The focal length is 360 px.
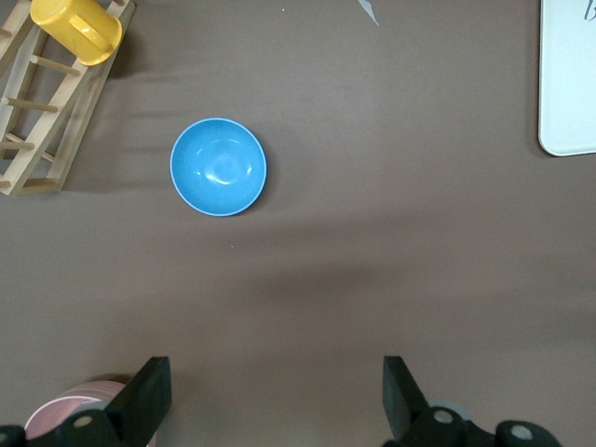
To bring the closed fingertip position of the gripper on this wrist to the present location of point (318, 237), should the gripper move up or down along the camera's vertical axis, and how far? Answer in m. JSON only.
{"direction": "up", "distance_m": 0.048}

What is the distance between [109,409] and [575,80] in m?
0.651

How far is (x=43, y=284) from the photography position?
1.955 ft

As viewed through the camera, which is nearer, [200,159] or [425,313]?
[200,159]

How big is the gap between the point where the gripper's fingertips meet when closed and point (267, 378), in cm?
49.1

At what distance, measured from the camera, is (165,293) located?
590 millimetres

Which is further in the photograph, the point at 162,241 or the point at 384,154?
the point at 162,241

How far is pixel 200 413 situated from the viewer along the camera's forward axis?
2.073 feet

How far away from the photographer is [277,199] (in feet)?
1.815

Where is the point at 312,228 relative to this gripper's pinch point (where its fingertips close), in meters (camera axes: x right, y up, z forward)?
(0.028, 0.061, 0.396)

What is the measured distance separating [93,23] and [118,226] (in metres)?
0.286

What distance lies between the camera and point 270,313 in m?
0.589

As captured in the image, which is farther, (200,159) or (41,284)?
(41,284)

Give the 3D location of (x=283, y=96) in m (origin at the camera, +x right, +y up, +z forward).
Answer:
(-0.025, 0.191, 0.523)

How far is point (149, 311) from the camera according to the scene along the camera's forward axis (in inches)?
23.52

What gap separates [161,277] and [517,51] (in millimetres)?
628

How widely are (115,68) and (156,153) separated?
13.3 cm

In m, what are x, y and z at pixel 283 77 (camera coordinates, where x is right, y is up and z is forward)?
(-0.025, 0.216, 0.519)

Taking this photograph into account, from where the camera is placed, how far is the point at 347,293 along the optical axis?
57.8 centimetres

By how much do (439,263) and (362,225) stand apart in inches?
5.29

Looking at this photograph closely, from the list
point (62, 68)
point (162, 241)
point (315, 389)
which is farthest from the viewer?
point (315, 389)

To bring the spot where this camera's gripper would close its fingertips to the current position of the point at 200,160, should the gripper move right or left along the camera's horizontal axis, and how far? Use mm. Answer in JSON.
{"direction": "left", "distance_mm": 136}

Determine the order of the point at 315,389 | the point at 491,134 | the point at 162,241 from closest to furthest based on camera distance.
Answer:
the point at 491,134
the point at 162,241
the point at 315,389

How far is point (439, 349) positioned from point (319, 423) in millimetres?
242

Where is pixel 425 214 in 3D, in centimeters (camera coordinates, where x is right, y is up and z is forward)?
(18.9, 2.0, 54.9)

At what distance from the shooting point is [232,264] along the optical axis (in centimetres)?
57.6

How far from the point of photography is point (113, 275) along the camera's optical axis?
1.928ft
